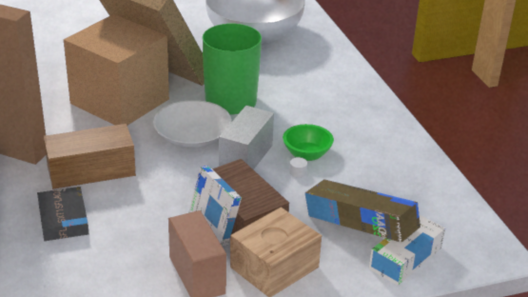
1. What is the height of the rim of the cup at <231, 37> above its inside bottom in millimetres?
108
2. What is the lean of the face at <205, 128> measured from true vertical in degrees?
88
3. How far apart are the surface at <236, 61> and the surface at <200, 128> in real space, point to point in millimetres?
111
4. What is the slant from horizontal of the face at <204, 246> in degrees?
0
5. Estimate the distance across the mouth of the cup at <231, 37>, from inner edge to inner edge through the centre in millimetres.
85
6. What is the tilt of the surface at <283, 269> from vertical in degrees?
0
